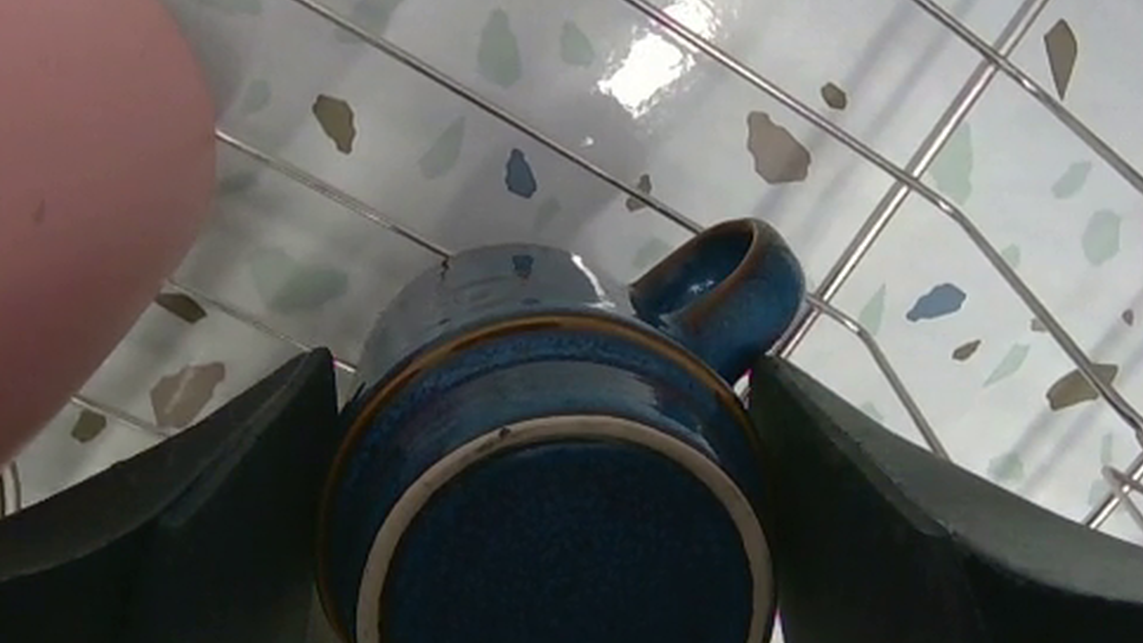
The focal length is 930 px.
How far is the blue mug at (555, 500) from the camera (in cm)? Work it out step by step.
Actual size ≈ 5.5 cm
Edge pixels: (329, 478), (762, 521)
Size in pixels = sqrt((762 - 329)^2 + (521 - 478)^2) = 435 px
Depth = focal length * actual size / size in pixels = 930 * 5.5 / 435 = 11.8 cm
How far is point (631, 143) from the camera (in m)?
0.21
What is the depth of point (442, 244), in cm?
20.9
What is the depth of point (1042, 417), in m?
0.26
